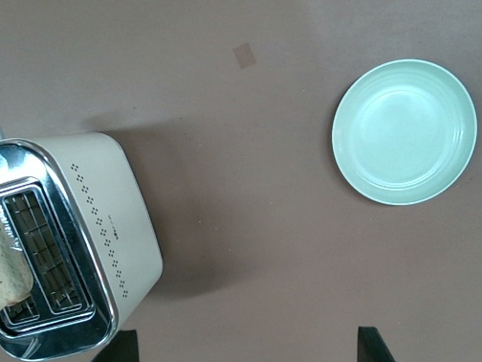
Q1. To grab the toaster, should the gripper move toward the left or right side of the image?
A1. left

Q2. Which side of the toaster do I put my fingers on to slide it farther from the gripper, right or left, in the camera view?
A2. right

